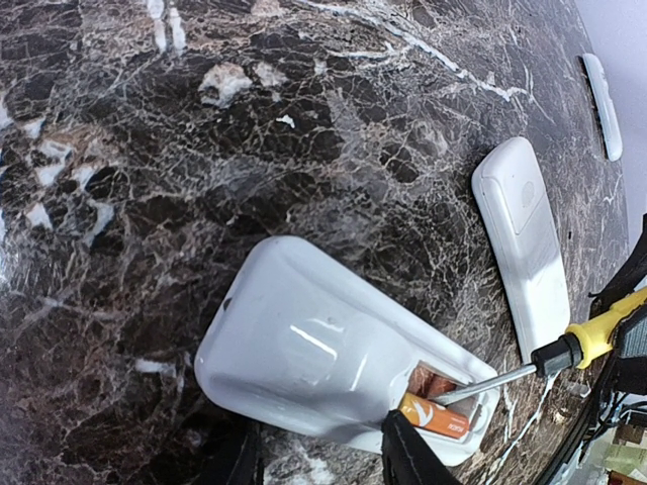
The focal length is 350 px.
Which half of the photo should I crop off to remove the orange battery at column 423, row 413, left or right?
right
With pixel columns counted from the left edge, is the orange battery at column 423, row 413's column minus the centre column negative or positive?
positive
